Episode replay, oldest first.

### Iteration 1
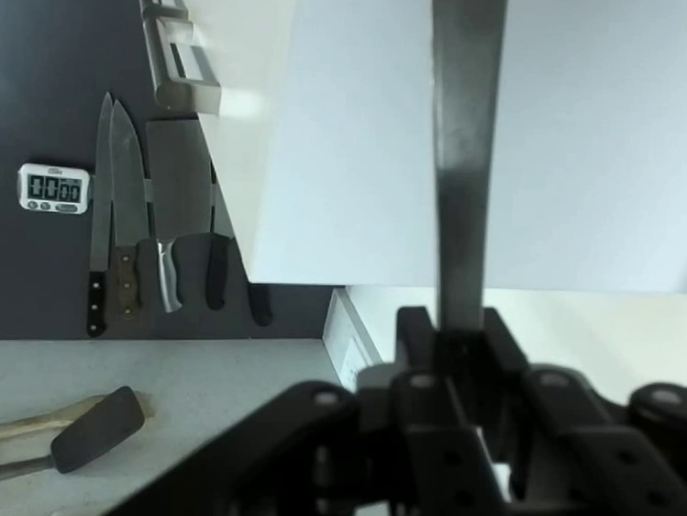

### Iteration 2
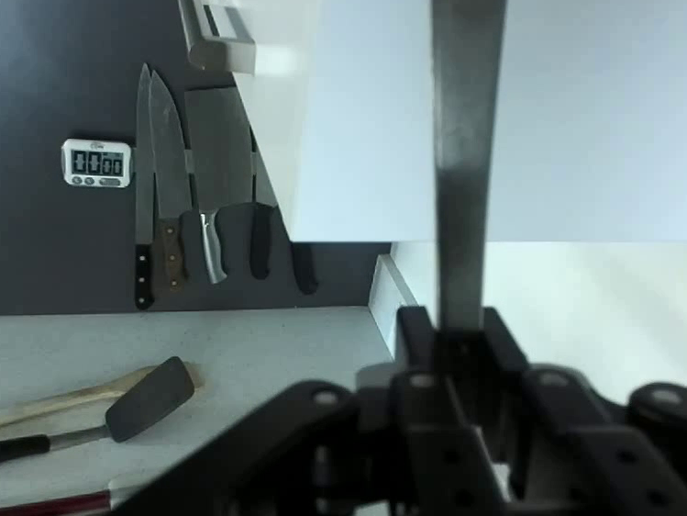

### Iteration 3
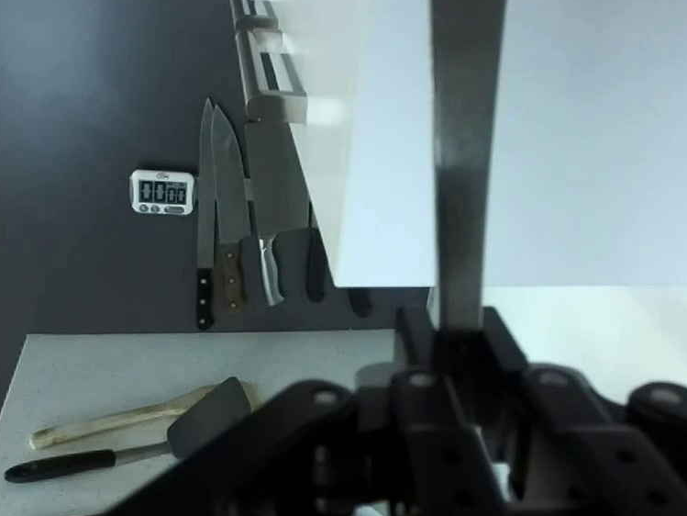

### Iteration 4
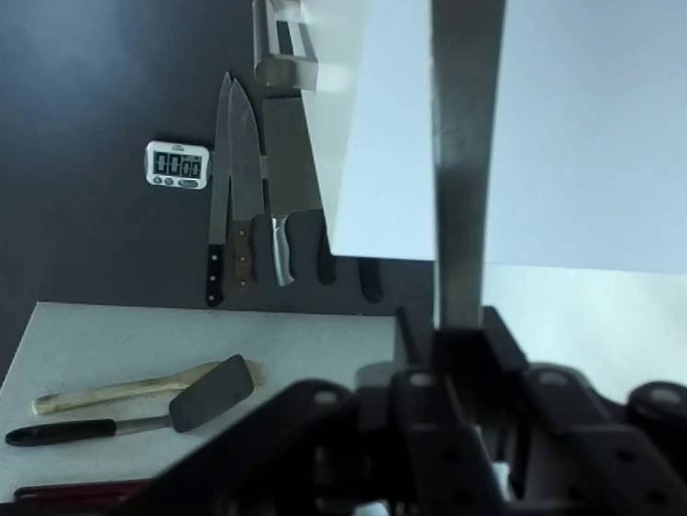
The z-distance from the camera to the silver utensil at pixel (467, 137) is 12.2 cm.
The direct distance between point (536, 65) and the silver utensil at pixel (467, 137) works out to 16.2 cm.
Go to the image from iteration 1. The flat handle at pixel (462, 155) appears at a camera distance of 12.3 cm.
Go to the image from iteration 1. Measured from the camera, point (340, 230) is 29.4 cm away.
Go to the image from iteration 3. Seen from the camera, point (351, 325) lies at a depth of 111.8 cm.
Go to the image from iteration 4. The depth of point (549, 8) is 25.4 cm.
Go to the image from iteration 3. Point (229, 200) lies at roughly 97.6 cm from the camera.
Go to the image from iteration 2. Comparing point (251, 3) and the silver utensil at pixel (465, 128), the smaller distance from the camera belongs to the silver utensil at pixel (465, 128).
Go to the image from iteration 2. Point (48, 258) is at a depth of 96.2 cm.
